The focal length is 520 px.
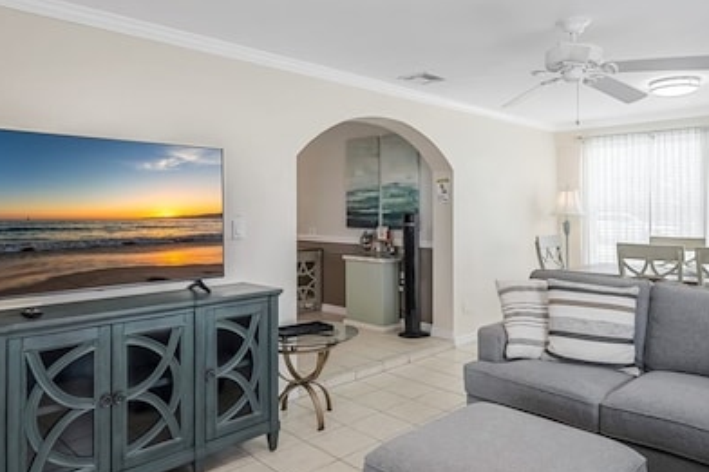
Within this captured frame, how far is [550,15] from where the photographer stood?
110 inches

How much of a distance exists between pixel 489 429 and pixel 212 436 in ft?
4.97

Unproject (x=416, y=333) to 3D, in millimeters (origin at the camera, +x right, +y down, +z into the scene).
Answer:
(667, 998, 5485)

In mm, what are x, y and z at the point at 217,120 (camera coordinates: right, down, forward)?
(-853, -743, 3367)

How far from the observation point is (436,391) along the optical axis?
4026 mm

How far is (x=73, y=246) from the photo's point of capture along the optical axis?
8.74 ft

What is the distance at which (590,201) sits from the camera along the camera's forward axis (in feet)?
20.9

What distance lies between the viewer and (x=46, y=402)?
2.36 metres

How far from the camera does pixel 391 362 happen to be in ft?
15.3

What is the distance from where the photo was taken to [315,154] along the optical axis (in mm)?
6799

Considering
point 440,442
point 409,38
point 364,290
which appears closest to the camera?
point 440,442

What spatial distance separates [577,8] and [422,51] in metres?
1.10

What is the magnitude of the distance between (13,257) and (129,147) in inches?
28.5

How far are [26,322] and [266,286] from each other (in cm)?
133

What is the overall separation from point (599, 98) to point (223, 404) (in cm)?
428

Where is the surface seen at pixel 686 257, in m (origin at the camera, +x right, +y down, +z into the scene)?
(2.95, 0.19, 4.46)

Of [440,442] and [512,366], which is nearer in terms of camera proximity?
[440,442]

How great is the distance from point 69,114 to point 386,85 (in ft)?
7.84

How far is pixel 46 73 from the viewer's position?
8.99 feet

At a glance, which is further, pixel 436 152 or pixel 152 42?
pixel 436 152

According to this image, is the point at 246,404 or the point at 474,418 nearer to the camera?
the point at 474,418

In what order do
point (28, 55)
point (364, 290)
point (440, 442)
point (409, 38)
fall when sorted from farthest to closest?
1. point (364, 290)
2. point (409, 38)
3. point (28, 55)
4. point (440, 442)

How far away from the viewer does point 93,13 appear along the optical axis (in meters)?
2.84
